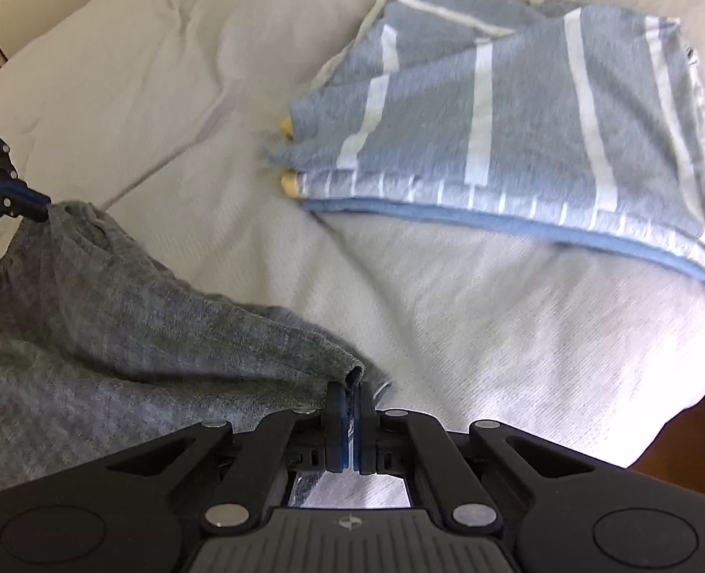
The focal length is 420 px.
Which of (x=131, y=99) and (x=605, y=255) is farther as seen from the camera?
(x=131, y=99)

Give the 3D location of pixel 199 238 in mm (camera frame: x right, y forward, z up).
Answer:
(-112, 293, 36)

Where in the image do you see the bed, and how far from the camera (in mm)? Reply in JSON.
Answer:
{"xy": [467, 339], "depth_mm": 209}

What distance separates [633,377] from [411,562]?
0.706 feet

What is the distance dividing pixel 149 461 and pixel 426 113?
255 millimetres

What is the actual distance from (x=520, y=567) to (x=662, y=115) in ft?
1.052

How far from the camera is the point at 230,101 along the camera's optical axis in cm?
39.2

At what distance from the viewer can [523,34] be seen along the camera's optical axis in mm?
277

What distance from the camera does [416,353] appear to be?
0.214 m

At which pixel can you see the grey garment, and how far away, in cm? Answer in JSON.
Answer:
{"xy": [132, 344], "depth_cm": 21.5}

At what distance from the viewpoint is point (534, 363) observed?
0.656 feet

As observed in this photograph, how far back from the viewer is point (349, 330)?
227mm

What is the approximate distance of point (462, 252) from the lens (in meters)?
0.237

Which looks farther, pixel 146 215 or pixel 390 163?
pixel 146 215

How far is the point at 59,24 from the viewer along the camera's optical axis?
2.583 feet

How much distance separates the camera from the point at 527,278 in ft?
0.721

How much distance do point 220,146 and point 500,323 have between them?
0.275 m

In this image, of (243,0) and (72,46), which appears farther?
(72,46)

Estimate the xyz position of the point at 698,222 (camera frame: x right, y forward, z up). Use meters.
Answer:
(0.233, 0.211, 0.047)
